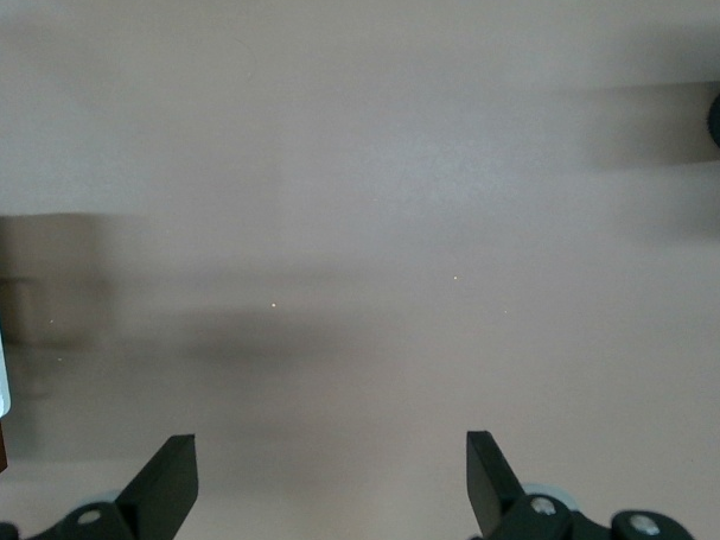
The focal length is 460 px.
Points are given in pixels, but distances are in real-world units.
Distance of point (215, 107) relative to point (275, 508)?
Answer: 56.4 centimetres.
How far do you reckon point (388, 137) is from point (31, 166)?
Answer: 47.5 centimetres.
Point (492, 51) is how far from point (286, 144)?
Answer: 28.6 centimetres.
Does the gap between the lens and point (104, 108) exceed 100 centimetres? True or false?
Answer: False.
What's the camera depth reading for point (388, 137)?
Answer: 59.1 centimetres.
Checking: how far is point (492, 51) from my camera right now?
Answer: 57.5 centimetres.
